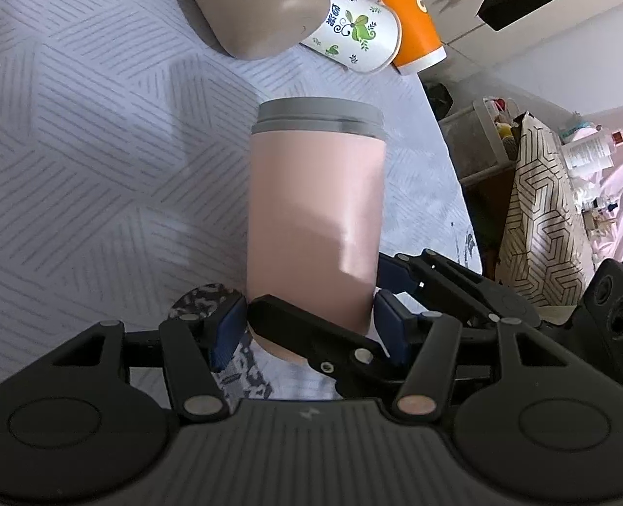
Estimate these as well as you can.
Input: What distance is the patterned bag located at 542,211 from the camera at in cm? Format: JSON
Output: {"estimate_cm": 62.7}
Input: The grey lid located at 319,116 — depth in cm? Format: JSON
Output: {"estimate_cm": 12.1}
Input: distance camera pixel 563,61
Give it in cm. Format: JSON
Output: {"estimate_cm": 96.5}
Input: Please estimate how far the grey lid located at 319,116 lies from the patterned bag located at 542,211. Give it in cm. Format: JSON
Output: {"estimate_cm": 68.8}
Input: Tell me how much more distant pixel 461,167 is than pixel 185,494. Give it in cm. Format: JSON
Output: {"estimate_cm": 101.0}
